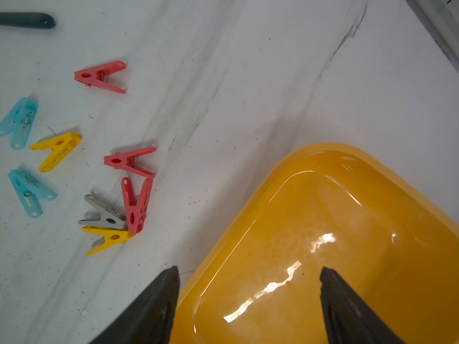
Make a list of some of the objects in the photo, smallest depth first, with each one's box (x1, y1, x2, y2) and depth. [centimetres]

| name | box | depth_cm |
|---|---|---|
| red clothespin | [121, 177, 153, 234] | 20.8 |
| red clothespin | [104, 147, 156, 178] | 21.0 |
| gray clothespin | [78, 194, 127, 228] | 21.2 |
| yellow clothespin | [82, 226, 135, 256] | 21.2 |
| red clothespin | [74, 61, 126, 94] | 21.4 |
| yellow clothespin | [30, 133, 82, 173] | 21.7 |
| blue clothespin | [8, 170, 56, 218] | 22.2 |

